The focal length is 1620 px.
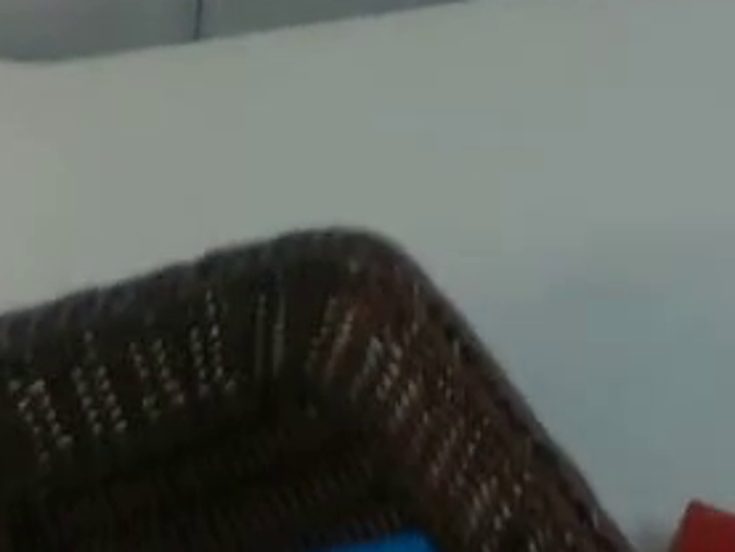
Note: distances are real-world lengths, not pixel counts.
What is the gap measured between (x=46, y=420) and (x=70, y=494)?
0.030 m

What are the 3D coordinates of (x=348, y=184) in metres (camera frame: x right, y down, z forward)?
(-0.008, -0.039, 0.692)

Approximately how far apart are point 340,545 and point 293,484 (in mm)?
29

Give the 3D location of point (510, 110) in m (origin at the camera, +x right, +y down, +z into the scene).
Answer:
(0.065, -0.075, 0.743)

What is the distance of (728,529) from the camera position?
1.842 ft

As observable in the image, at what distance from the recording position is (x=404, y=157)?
70.9 cm

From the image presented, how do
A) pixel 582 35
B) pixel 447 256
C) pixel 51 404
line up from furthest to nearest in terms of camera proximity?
1. pixel 582 35
2. pixel 447 256
3. pixel 51 404

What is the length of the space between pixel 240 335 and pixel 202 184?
0.129 meters

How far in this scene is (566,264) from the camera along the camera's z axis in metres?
0.680

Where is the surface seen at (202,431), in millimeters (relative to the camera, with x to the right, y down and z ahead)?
(-58, 55, 575)

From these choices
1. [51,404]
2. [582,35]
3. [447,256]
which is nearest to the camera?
[51,404]

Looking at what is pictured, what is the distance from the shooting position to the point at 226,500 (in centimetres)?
55.9

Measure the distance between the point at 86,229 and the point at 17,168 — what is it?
0.044 metres

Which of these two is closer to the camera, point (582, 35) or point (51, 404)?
point (51, 404)

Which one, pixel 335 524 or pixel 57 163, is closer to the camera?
pixel 335 524

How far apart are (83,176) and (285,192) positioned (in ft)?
0.275

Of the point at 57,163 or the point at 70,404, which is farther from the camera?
the point at 57,163

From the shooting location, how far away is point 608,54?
2.566ft

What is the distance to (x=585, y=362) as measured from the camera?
25.36 inches

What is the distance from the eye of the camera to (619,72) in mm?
774

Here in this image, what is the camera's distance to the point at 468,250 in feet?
2.221

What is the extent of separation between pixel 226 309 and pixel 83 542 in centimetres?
9.2

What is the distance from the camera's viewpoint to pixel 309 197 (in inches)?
26.91
